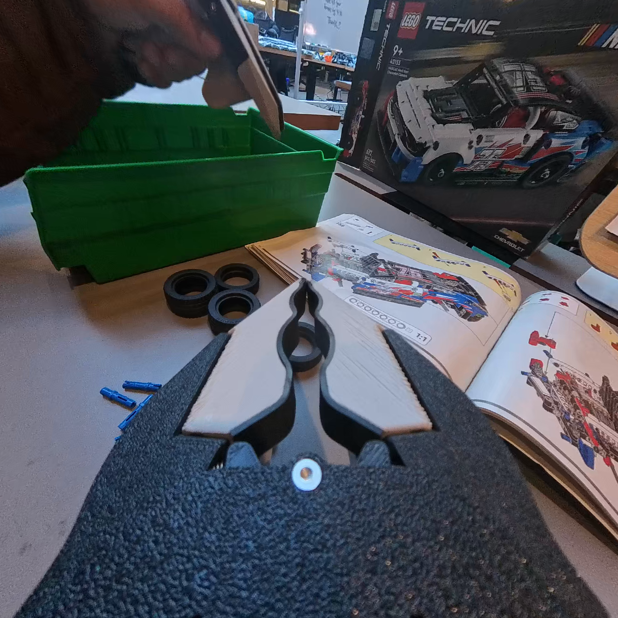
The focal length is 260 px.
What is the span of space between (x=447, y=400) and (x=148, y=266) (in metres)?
0.28

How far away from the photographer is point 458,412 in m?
0.07

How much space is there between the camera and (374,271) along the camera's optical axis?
0.940 ft

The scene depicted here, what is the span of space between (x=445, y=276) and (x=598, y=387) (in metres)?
0.15

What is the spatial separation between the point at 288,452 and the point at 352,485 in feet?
0.42

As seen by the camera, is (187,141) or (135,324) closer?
(135,324)

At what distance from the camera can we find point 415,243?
0.35 m

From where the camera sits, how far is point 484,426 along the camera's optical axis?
0.07m

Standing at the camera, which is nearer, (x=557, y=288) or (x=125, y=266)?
(x=125, y=266)

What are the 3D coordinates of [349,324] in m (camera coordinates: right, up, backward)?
(0.016, -0.006, -0.101)

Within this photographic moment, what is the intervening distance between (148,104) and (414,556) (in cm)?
46.4

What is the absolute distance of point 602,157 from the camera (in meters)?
0.31

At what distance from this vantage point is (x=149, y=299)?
0.23 m

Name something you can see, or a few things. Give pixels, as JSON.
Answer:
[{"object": "tyre", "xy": [302, 348]}]

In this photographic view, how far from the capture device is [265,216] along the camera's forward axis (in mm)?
300

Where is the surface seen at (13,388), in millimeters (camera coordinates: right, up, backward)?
(-189, -51, -166)

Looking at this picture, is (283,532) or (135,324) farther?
(135,324)

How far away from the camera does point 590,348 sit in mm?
222
